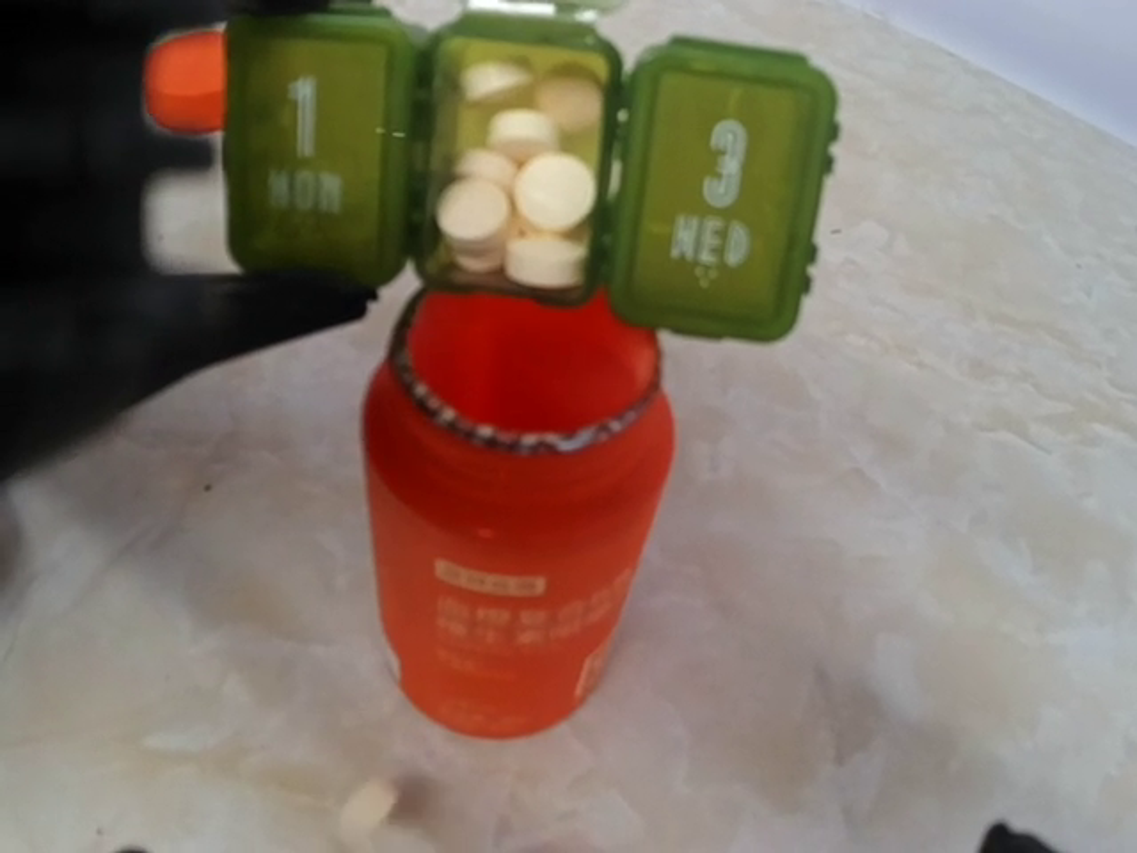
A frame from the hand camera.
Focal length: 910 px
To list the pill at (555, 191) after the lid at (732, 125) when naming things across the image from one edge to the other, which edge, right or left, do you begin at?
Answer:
right
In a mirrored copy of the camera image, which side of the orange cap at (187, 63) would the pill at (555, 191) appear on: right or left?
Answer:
left
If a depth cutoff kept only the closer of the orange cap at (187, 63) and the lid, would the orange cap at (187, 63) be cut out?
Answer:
yes
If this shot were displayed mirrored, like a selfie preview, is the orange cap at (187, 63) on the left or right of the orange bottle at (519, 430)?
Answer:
right
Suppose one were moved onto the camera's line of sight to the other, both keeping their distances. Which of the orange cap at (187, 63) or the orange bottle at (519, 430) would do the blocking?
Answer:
the orange bottle
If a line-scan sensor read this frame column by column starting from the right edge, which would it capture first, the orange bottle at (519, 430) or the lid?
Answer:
the lid
